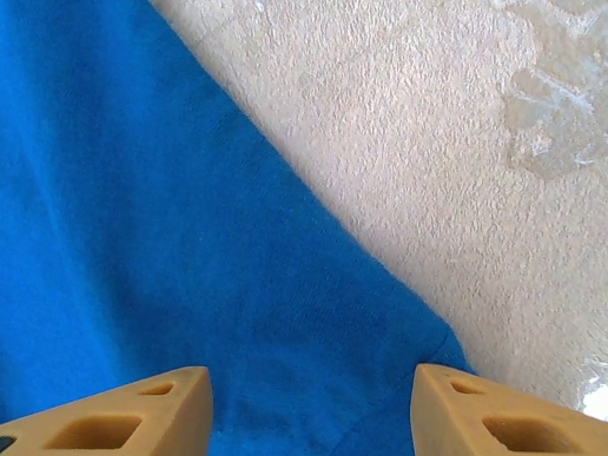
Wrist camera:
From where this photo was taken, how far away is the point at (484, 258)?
About 9.4 cm
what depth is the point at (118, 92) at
About 11.0 cm
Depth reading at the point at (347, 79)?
About 9.8 cm
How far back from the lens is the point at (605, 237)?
About 8.6 cm
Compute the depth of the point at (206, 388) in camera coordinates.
About 9.1 cm
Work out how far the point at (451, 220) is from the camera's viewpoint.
About 9.5 cm
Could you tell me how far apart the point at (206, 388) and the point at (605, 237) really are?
About 8.2 cm
